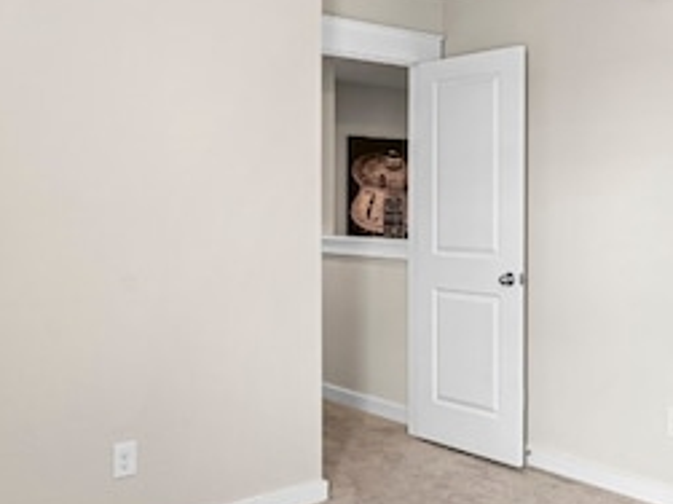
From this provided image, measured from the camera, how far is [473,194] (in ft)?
14.0

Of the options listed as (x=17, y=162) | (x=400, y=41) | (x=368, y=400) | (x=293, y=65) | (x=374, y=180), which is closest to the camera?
(x=17, y=162)

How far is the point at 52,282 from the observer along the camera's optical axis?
3214mm

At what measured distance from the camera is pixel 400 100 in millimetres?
7367

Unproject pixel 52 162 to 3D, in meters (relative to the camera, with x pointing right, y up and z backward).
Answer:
(-0.93, 0.31, -3.19)

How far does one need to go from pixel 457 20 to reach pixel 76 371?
254cm

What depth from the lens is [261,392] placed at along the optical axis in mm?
3680

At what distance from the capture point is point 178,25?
342cm

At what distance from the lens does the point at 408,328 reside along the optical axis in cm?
485

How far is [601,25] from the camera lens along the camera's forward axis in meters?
3.63

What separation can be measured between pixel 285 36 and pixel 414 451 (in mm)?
2160

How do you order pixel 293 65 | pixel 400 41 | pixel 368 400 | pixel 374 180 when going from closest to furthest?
pixel 293 65, pixel 400 41, pixel 368 400, pixel 374 180

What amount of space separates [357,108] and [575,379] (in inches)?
150

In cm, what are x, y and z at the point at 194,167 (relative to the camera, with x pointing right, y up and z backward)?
(-51, 33, -348)

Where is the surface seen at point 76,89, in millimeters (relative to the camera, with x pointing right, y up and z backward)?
(-864, 570, -3225)

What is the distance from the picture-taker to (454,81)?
4.36 meters

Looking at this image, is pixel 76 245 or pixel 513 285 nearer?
pixel 76 245

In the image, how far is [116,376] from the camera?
3.35 m

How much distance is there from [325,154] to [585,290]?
10.9 ft

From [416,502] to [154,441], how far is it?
1087 mm

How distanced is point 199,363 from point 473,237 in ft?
4.87

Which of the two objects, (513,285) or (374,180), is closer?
(513,285)

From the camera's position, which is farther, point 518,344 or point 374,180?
point 374,180
